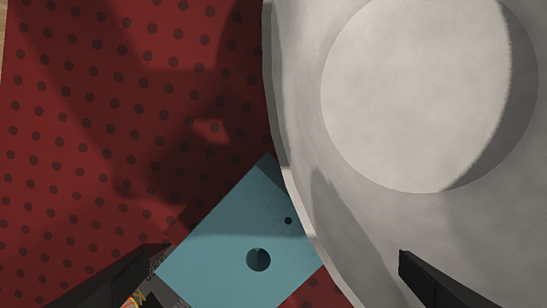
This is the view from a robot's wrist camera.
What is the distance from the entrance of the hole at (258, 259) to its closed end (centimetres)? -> 2.7
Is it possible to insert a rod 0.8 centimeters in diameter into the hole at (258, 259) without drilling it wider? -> Yes.
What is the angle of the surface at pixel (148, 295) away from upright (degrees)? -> 0
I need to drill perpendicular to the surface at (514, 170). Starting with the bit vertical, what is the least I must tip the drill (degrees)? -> 72
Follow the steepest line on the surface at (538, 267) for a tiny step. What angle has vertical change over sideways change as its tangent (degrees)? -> 85
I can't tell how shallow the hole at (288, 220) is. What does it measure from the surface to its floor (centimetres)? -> 0.8
